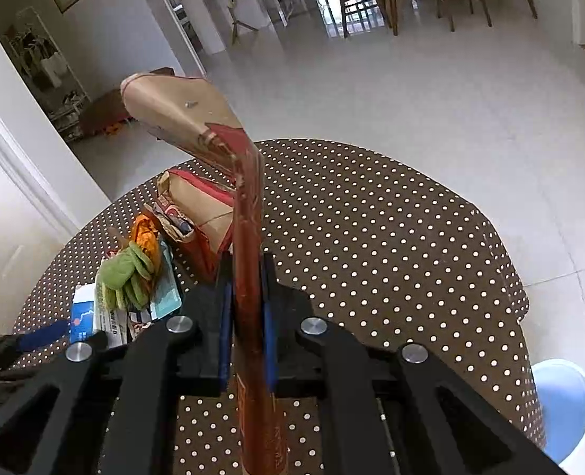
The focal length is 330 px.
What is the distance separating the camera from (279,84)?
235.4 cm

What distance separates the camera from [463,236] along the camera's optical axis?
0.255 m

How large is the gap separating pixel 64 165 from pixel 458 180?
2.035 m

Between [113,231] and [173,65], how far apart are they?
308.5cm

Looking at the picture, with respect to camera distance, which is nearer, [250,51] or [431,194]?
[431,194]

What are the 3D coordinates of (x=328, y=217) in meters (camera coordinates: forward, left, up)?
(0.318, -0.035, 0.019)

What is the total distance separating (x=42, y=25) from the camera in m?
2.305

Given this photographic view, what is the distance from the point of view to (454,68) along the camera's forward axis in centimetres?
174.0

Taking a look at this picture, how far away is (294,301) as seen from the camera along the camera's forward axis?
9.7 cm

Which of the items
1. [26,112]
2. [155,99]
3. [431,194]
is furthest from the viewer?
[26,112]

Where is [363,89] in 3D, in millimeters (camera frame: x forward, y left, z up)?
(1904, -478, 922)

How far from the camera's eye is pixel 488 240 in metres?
0.245

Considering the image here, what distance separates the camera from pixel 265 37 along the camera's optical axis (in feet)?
11.344

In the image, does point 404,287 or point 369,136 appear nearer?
point 404,287

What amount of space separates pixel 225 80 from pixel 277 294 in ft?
10.372

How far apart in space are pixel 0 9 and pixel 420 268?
4843mm

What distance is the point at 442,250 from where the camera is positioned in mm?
255
